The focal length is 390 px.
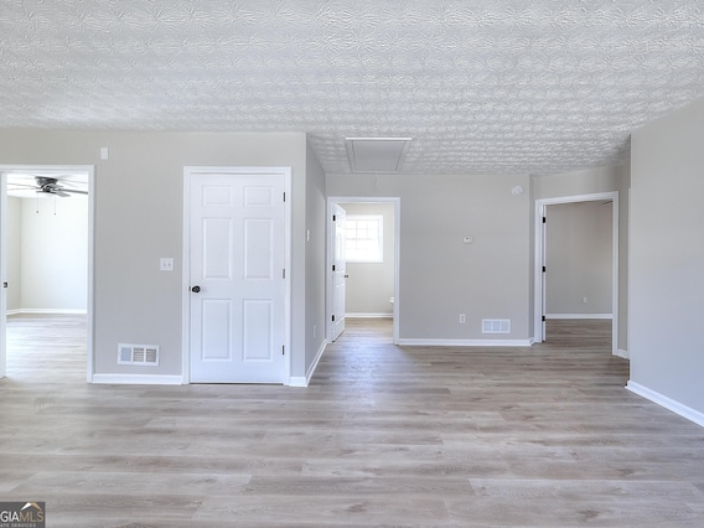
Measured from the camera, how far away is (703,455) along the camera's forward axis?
225cm

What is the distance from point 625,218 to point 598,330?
91.8 inches

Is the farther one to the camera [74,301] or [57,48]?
[74,301]

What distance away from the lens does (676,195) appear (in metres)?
2.96

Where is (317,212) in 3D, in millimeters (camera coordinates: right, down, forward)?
(-391, -598, 4541)

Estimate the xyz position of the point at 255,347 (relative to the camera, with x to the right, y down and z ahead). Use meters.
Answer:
(-0.89, 0.78, 3.64)

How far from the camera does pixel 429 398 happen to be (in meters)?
3.24

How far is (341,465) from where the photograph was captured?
86.5 inches

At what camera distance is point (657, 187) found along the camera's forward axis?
10.3 ft

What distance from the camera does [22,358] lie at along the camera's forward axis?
4.52 m

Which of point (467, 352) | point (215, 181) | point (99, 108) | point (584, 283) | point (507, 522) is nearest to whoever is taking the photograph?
point (507, 522)

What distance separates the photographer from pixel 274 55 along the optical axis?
2.23 metres

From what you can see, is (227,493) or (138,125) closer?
(227,493)

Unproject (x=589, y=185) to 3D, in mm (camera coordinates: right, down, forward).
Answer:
(3091, -1023, 4968)

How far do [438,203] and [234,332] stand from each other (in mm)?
3173

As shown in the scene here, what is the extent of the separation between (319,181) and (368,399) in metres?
2.59

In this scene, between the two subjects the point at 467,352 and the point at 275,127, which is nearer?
the point at 275,127

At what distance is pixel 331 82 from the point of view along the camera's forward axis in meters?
2.54

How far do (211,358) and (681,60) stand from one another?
406cm

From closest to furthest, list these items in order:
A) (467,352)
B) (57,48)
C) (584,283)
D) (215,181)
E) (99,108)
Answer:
(57,48)
(99,108)
(215,181)
(467,352)
(584,283)

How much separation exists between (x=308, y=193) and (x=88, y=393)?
2.57 meters

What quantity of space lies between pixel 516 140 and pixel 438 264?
6.68 feet

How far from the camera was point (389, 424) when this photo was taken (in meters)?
2.73
